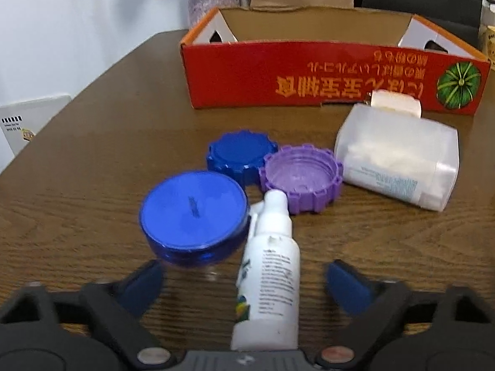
**Question:** If tape were laid horizontally from the left edge of the picture, which would it reach only using more tape, the smooth blue cap at (193, 218) or the purple cap at (308, 173)?
**Answer:** The purple cap.

**Question:** To put the smooth blue cap at (193, 218) on the opposite side of the purple cap at (308, 173) in the camera's view, should it be moved left or right?
**Answer:** Right.

